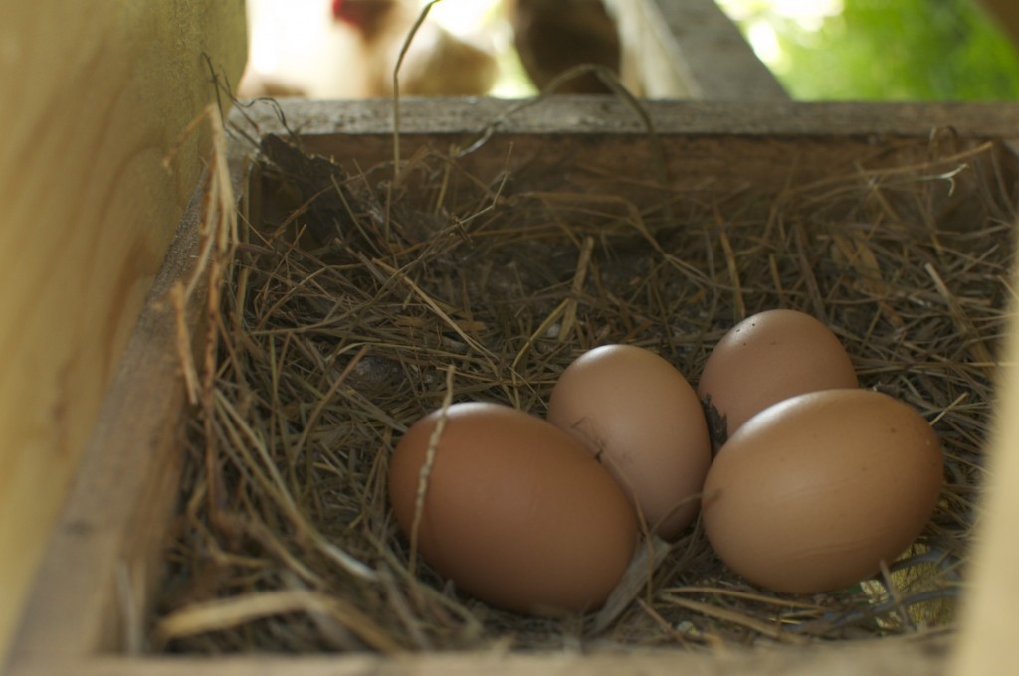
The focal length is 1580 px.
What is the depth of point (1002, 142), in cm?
48.3
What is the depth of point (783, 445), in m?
0.35
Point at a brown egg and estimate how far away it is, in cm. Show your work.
Pixel: (513, 509)
Edges: (399, 439), (620, 577)
Size in the image = √((620 − 399)² + (577 − 439)²) = 261 px
Physical size ≈ 5.6 cm
Depth = focal length × physical size / size in the image = 1580 × 5.6 / 261 = 33.9 cm
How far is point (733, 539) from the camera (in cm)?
35.3
